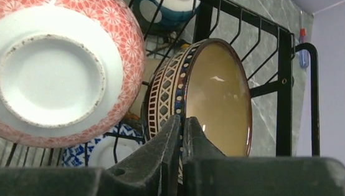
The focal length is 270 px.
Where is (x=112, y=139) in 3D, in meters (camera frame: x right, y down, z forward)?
(-0.073, 0.052, 0.346)

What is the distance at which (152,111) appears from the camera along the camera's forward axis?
7.02 inches

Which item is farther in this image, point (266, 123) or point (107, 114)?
point (266, 123)

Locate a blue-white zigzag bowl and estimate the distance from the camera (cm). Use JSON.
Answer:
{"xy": [88, 154], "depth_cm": 33.4}

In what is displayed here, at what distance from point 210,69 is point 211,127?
5.0 centimetres

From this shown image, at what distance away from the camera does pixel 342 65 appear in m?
0.593

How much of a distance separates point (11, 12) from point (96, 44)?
0.131ft

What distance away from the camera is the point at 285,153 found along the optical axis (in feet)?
0.790

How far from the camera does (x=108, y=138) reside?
13.64 inches

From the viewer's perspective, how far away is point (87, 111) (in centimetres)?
14.6

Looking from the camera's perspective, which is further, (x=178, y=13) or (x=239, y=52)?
(x=239, y=52)

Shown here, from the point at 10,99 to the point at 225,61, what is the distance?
0.150 metres

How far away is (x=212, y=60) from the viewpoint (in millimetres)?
217

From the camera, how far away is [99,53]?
0.145 meters

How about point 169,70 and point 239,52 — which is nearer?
point 169,70

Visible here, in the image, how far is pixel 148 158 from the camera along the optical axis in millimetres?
89

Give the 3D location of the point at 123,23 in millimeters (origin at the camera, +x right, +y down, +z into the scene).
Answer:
(-29, -43, 160)

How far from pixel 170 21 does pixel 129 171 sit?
0.387 m
